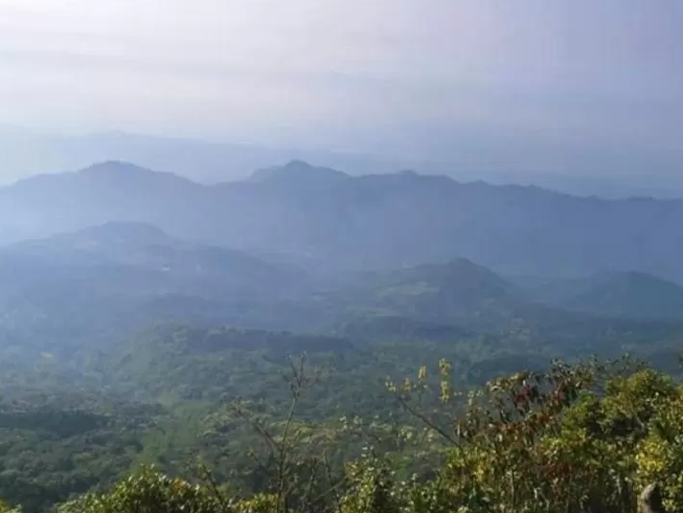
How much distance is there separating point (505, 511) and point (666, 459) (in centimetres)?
270

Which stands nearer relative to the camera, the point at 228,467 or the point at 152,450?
the point at 228,467

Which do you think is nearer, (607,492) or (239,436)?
(607,492)

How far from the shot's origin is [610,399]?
1170 cm

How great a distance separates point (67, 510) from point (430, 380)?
7561mm

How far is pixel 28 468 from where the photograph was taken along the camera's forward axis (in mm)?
60142

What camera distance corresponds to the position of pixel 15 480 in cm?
5141

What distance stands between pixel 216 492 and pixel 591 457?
191 inches

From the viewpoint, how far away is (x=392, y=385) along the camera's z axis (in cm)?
837

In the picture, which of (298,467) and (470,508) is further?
(298,467)

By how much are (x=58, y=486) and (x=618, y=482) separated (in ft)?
162

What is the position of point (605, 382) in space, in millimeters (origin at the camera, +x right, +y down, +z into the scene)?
(4440, 2111, 12143)

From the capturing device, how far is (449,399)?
27.4 feet

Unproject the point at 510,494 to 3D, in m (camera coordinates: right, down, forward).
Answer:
(1.56, 2.19, 6.80)

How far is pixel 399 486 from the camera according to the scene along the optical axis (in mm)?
8648

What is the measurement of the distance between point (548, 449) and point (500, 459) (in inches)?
63.3

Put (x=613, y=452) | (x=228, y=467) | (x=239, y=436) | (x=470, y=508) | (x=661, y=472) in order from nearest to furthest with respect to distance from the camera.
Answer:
(x=470, y=508) → (x=661, y=472) → (x=613, y=452) → (x=228, y=467) → (x=239, y=436)

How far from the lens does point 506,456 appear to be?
7.57 m

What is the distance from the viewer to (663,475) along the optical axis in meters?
8.07

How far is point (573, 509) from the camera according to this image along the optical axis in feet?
28.6

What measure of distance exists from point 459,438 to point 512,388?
1361 mm

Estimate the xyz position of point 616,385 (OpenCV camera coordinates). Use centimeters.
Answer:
(450, 211, 1183)

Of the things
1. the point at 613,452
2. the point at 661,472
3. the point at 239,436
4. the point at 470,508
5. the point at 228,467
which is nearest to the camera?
the point at 470,508
